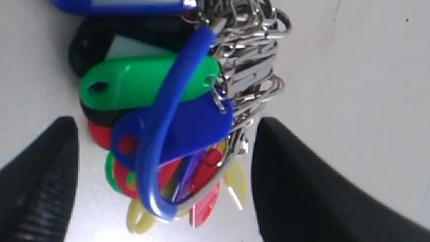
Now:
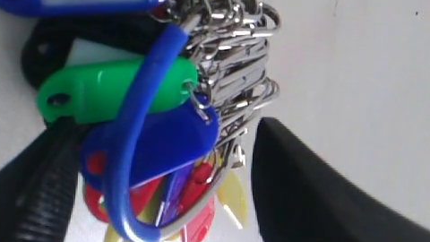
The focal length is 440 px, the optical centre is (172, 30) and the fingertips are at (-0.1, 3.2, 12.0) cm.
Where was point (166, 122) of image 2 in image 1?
[189, 111]
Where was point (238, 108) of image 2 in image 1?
[246, 100]
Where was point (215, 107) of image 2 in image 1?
[228, 99]
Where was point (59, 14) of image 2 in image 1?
[106, 14]
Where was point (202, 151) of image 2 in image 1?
[217, 138]
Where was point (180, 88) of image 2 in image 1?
[203, 81]
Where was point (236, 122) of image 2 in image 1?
[244, 113]
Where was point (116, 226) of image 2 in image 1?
[143, 199]
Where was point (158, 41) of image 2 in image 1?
[190, 40]
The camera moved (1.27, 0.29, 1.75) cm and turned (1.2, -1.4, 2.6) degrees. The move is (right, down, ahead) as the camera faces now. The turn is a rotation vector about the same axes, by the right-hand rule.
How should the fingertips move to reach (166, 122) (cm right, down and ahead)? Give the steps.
Same point in image 1: (189, 111)
Lens distortion: small
With the camera's turn undone = (189, 111) rotated by (-1.2, 1.4, -2.6) degrees = (204, 120)
Shift in x = 204 - 166 = 38 px
Pixels from centre = 204 - 172 = 32 px
Depth = (focal length * move right - pixels from centre * move ahead) / shift = (440 * 1.27 - 32 * 1.75) / 38 = (558.8 - 56) / 38 = 502.8 / 38 = 13.2 cm
Right of the camera = (x - centre x) * depth / focal length = (166 - 172) * 13.2 / 440 = -0.2 cm
Down from the camera = (y - centre y) * depth / focal length = (122 - 30) * 13.2 / 440 = 2.8 cm
From the fingertips = (right, down, depth) - fingertips = (-0.2, 2.8, 13.2) - (-0.1, 3.2, 12.0) = (-0.1, -0.4, 1.2) cm
Between the fingers? maybe
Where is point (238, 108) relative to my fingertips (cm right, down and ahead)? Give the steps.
Same point in image 1: (246, 100)
Lens distortion: small
With the camera's turn undone = (246, 100) rotated by (-1.2, 1.4, -2.6) degrees = (261, 106)
Shift in x = 261 - 238 = 23 px
Pixels from centre = 261 - 172 = 89 px
Depth = (focal length * move right - pixels from centre * move ahead) / shift = (440 * 1.27 - 89 * 1.75) / 23 = (558.8 - 155.75) / 23 = 403.05 / 23 = 17.5 cm
Right of the camera = (x - centre x) * depth / focal length = (238 - 172) * 17.5 / 440 = 2.6 cm
Down from the camera = (y - centre y) * depth / focal length = (108 - 30) * 17.5 / 440 = 3.1 cm
From the fingertips = (right, down, depth) - fingertips = (2.6, 3.1, 17.5) - (-0.1, 3.2, 12.0) = (2.7, -0.1, 5.5) cm
Between the fingers? no
